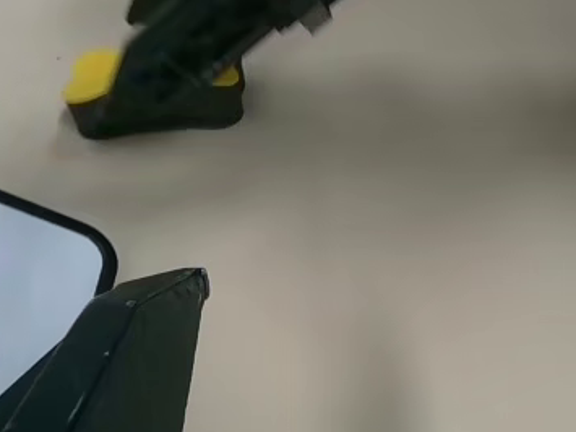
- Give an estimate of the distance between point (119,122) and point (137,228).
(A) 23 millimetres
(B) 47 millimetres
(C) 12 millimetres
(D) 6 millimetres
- (B)
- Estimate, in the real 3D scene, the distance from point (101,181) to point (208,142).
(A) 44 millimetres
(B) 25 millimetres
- (A)
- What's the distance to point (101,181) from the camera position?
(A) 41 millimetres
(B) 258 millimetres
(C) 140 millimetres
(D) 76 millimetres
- (B)
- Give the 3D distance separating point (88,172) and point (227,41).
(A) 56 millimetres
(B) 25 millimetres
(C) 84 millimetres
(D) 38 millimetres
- (C)
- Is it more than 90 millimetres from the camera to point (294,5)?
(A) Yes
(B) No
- (A)
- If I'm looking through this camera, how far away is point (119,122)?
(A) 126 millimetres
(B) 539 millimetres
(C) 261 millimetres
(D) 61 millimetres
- (C)
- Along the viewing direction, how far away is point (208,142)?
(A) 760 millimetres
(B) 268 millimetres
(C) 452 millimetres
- (B)
